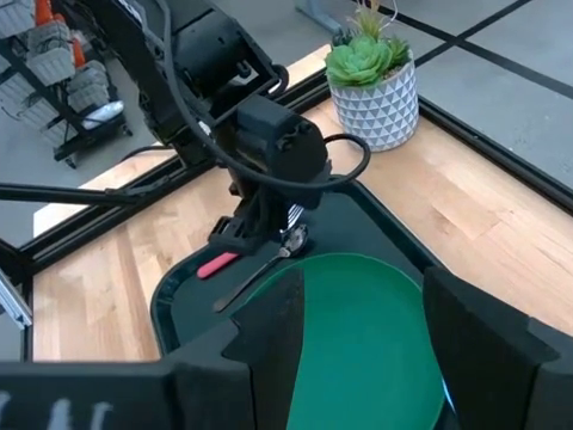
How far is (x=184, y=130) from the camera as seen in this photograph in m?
0.68

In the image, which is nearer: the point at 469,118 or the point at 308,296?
the point at 308,296

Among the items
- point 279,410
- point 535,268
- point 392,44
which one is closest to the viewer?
point 279,410

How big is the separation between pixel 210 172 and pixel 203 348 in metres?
0.69

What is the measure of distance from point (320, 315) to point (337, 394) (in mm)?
94

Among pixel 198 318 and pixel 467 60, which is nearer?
pixel 198 318

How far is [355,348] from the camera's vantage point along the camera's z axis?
0.43m

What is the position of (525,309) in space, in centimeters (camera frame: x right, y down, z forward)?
(25.7, 10.2, 39.0)

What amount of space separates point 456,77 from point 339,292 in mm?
1882

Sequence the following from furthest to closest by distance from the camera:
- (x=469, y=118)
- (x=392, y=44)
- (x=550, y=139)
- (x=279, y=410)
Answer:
(x=469, y=118) → (x=550, y=139) → (x=392, y=44) → (x=279, y=410)

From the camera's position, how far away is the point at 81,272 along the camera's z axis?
67.9 centimetres

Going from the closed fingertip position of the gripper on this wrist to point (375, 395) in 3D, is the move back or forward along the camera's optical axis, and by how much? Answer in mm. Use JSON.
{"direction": "forward", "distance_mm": 284}

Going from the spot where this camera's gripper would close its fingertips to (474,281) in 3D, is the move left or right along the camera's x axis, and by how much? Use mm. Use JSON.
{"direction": "right", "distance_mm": 198}

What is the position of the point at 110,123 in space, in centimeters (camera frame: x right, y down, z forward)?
(-111.9, -58.6, 259.6)

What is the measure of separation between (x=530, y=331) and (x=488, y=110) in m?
1.97

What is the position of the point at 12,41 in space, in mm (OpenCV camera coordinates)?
(-1478, -944, 2249)

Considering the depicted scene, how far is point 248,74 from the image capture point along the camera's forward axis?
13.58 inches

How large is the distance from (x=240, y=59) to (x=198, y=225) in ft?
1.18

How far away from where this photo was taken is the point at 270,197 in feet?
1.37

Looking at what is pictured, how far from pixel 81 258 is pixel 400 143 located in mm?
576

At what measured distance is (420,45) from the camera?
87.71 inches

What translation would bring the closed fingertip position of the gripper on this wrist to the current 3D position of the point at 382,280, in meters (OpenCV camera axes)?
(0.095, 0.059, 0.349)

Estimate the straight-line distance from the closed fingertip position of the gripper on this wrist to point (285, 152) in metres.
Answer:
0.23

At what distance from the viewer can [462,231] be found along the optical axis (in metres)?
0.47

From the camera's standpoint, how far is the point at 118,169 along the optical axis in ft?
2.72

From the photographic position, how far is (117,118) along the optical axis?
2.61 m
